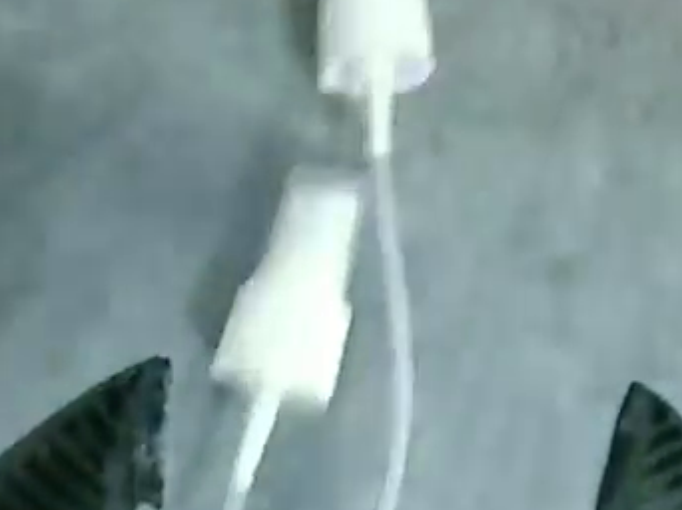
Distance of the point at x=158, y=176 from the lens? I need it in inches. Around 7.7 in
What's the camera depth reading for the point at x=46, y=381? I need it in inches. Around 7.0 in
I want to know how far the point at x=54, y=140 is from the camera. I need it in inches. Around 7.5 in
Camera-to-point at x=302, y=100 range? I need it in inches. Around 8.3 in
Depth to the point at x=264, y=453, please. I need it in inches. Around 7.5 in
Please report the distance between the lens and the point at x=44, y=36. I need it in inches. Around 7.6 in
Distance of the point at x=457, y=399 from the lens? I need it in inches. Around 8.0 in
